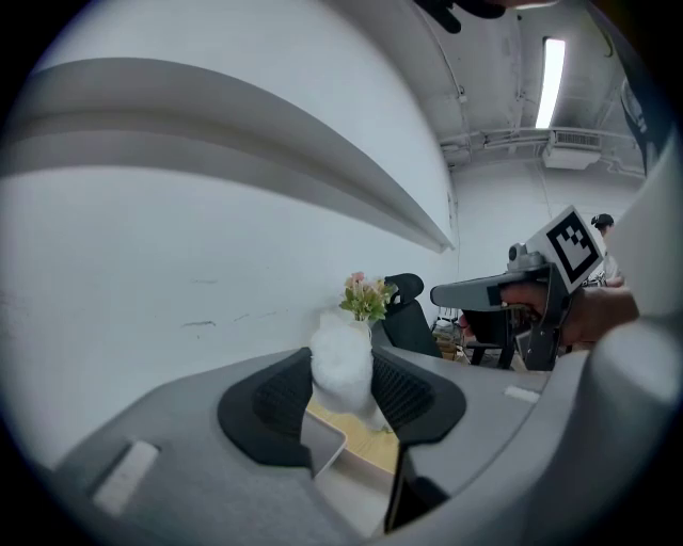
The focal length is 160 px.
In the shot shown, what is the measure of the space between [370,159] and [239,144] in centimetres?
41.3

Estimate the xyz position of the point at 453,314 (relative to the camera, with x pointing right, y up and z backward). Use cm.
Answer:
(168.8, -68.6, -215.0)

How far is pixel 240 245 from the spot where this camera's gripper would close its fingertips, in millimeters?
387

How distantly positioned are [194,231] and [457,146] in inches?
143.79

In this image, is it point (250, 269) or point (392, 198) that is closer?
point (250, 269)

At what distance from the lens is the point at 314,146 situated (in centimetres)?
42.2

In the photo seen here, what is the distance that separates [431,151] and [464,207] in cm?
203.2

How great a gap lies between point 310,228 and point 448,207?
104.77 inches

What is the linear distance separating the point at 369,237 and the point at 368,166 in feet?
1.114

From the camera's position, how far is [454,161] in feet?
8.376

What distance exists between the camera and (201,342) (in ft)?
0.945

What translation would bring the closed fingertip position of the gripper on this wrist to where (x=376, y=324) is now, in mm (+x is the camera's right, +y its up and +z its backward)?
(177, -257, -757)

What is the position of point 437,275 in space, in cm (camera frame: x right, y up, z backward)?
(133.1, -8.6, -209.6)

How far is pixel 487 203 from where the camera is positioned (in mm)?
2403

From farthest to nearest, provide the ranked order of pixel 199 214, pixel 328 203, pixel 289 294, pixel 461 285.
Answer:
pixel 328 203 → pixel 289 294 → pixel 199 214 → pixel 461 285

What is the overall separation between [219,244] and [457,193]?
402.0 cm

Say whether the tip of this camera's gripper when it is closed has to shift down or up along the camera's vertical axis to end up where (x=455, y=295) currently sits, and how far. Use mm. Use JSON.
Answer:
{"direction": "up", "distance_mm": 24}

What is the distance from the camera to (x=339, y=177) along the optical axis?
605 mm

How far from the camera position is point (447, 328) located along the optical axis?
186.4cm

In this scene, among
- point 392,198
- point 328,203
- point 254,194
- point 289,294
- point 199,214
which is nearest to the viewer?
point 199,214

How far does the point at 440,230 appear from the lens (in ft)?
4.819

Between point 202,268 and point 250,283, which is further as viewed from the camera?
point 250,283

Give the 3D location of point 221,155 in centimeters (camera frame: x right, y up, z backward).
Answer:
(-31.1, 29.4, -30.0)

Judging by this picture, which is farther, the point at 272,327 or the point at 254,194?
the point at 272,327

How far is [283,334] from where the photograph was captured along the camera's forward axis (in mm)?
456

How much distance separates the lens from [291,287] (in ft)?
1.573

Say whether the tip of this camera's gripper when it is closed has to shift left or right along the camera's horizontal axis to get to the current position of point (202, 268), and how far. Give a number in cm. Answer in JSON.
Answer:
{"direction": "left", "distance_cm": 33.0}
